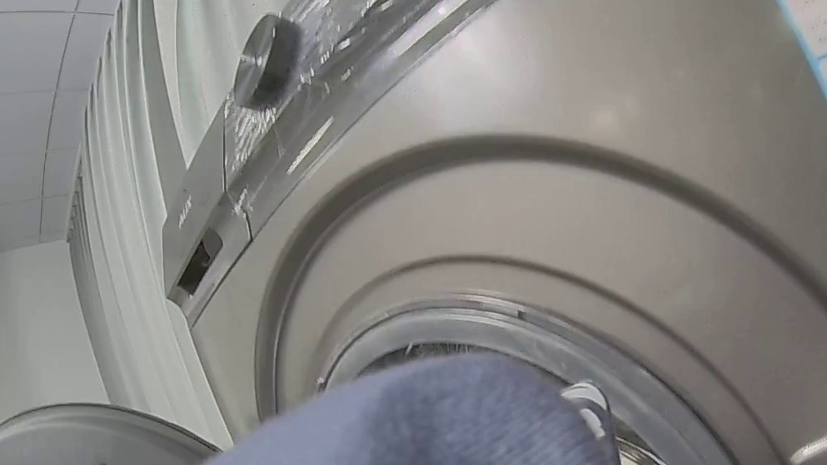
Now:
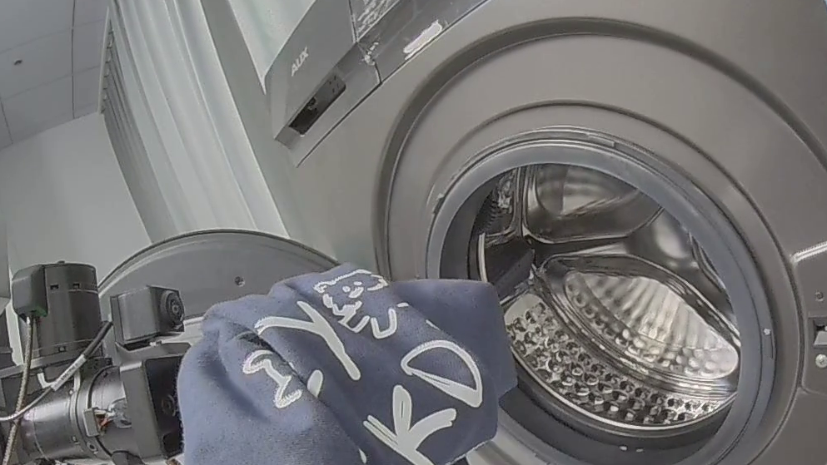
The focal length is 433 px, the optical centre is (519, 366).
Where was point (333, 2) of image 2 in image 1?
[213, 144]
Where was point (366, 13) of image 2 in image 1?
[235, 155]
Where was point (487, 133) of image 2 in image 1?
[367, 301]
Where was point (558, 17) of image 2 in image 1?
[435, 141]
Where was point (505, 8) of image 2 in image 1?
[374, 135]
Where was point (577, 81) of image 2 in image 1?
[467, 228]
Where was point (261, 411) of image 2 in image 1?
moved
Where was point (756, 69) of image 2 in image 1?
[716, 181]
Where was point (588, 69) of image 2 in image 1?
[479, 209]
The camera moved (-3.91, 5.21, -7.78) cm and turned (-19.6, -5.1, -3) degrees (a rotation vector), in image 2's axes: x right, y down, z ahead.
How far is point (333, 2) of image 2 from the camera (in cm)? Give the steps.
Match in image 1: (213, 144)
Lens distortion: too large to triangulate
Estimated depth ≈ 29.1 cm
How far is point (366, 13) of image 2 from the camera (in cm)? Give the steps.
Match in image 1: (235, 155)
Lens distortion: too large to triangulate
Estimated depth ≈ 27.2 cm
